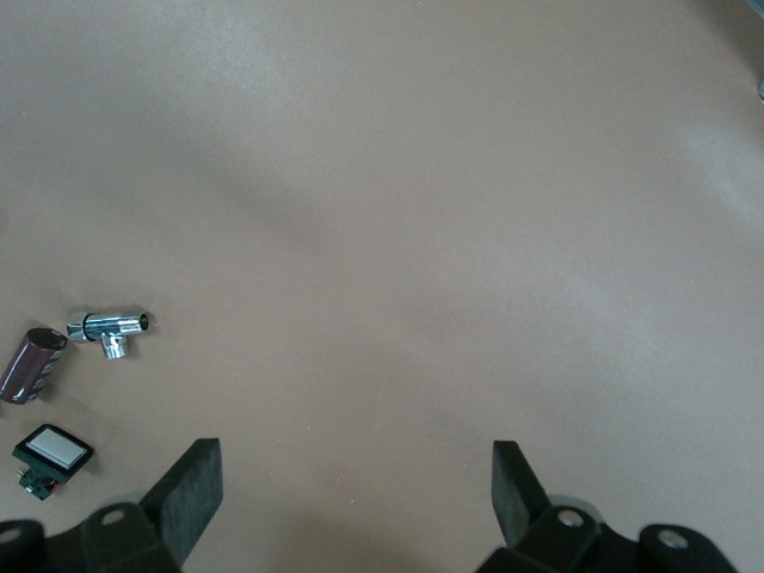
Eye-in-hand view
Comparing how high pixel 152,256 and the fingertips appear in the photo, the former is higher.
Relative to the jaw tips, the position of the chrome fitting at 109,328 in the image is higher.
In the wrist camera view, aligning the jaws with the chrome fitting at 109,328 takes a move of 217 mm to the left and 13 mm up.
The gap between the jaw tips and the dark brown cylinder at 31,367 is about 355 mm.
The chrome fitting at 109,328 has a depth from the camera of 377 mm.
